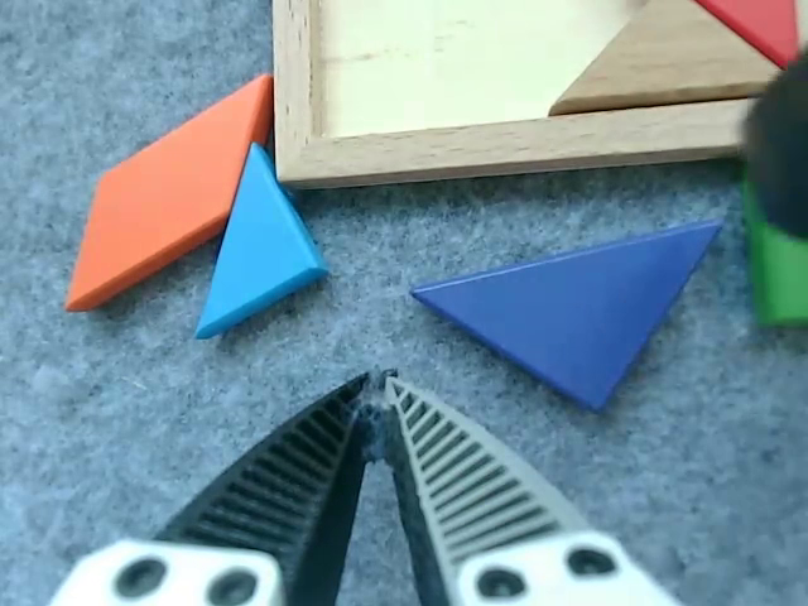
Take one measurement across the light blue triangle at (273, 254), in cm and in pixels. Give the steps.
Physical span ≈ 2.6 cm
Edge pixels: (222, 239), (326, 271)
Apparent span = sqrt((326 - 222)^2 + (271 - 239)^2) = 109 px
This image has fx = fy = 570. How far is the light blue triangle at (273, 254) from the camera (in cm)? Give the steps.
Distance = focal length * physical span / apparent span = 570 * 2.6 / 109 = 13.6 cm
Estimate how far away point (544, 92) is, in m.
0.13
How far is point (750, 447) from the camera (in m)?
0.12
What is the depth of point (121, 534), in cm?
14.4
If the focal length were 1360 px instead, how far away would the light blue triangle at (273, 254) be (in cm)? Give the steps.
Distance = focal length * physical span / apparent span = 1360 * 2.6 / 109 = 32.4 cm
